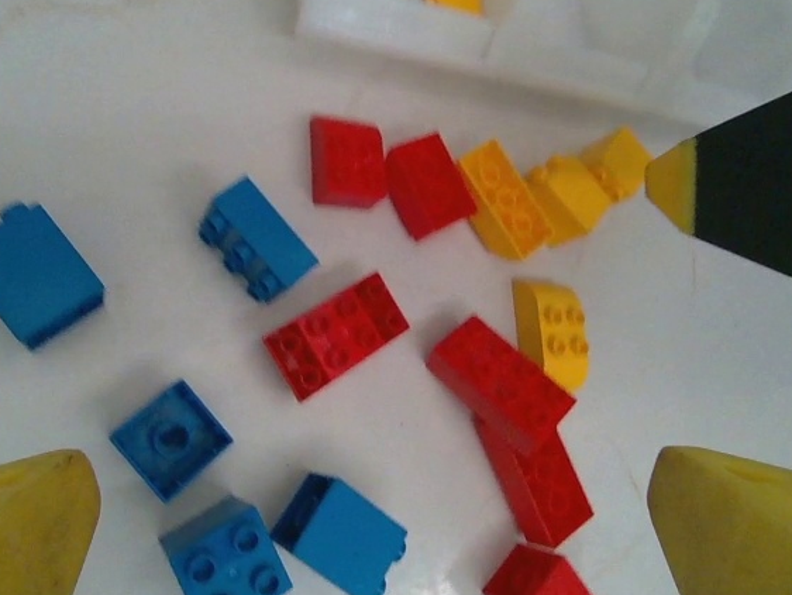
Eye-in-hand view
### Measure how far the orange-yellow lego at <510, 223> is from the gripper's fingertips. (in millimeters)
227

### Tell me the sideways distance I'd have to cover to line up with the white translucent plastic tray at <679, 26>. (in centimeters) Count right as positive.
18.9

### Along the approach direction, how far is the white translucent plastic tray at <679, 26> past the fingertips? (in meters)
0.297

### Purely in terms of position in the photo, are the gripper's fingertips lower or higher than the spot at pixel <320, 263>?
lower

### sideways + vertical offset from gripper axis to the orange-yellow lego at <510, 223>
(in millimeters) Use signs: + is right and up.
(76, -34)

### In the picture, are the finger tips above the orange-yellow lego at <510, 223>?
no

